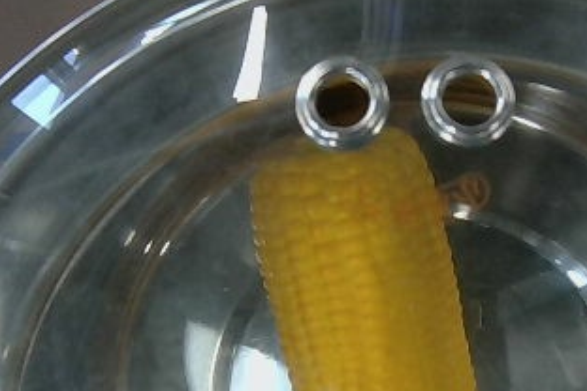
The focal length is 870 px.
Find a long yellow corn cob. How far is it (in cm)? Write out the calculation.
Pixel: (356, 267)
Edges: (270, 298), (451, 263)
Size in the image = sqrt((451 - 270)^2 + (298 - 263)^2) = 184 px
Actual size ≈ 4.9 cm
Distance from the camera = focal length * actual size / size in the image = 870 * 4.9 / 184 = 23.2 cm
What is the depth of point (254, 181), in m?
0.222
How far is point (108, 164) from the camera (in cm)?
18.2
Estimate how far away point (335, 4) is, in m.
0.178
